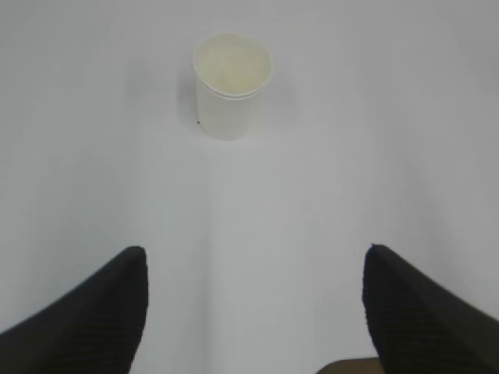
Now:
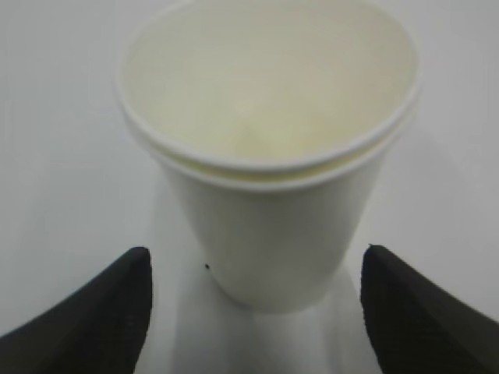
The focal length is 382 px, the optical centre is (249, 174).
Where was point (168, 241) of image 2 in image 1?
[184, 110]
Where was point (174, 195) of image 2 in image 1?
[186, 93]
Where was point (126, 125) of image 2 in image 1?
[162, 53]
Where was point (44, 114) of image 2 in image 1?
[119, 38]
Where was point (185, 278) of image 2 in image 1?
[191, 124]
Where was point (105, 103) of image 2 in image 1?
[149, 37]
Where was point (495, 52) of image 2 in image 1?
[341, 48]
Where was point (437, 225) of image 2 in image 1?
[283, 121]
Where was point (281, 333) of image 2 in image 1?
[222, 146]
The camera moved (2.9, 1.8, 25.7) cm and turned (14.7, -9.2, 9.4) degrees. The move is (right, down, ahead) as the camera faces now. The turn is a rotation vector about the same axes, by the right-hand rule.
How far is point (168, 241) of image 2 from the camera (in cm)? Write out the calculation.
In image 1: (184, 110)
Lens distortion: small
With the camera's turn undone = (184, 110) rotated by (-14.7, 9.2, -9.4) degrees = (245, 215)
Disparity in x = 245 − 168 = 77 px
Pixels from centre = 245 − 249 = -4 px
Depth = (focal length × move right − pixels from centre × move ahead) / disparity = (382 × 2.9 − (-4) × 25.7) / 77 = (1107.8 − (-102.8)) / 77 = 1210.6 / 77 = 15.7 cm
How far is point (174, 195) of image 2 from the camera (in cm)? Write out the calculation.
In image 1: (186, 93)
Lens distortion: small
With the camera's turn undone = (186, 93) rotated by (-14.7, 9.2, -9.4) degrees = (245, 198)
Disparity in x = 245 − 174 = 71 px
Pixels from centre = 245 − 249 = -4 px
Depth = (focal length × move right − pixels from centre × move ahead) / disparity = (382 × 2.9 − (-4) × 25.7) / 71 = (1107.8 − (-102.8)) / 71 = 1210.6 / 71 = 17.1 cm
